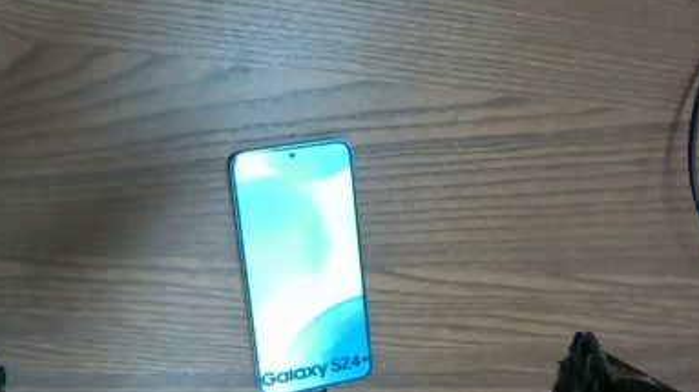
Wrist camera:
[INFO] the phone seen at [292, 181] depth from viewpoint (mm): 361
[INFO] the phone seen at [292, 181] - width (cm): 7.5
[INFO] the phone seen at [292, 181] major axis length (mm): 158
